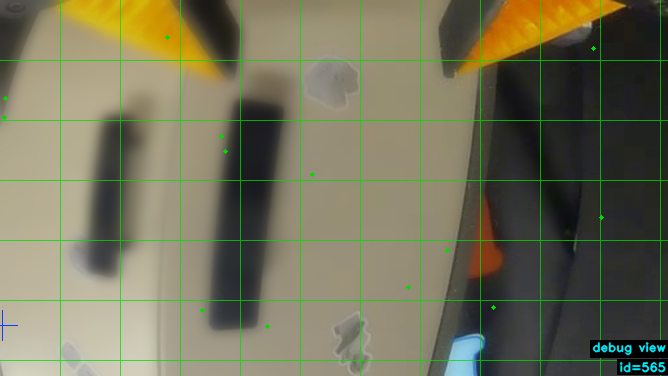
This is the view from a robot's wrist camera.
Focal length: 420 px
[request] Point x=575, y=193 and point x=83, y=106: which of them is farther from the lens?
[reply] Point x=575, y=193 is more distant.
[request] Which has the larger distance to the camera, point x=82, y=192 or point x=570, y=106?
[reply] Point x=570, y=106 is further away.
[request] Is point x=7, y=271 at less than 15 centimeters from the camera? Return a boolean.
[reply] False
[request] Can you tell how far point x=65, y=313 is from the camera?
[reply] 31.9 centimeters.
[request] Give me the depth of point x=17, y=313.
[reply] 32.9 centimeters or so.
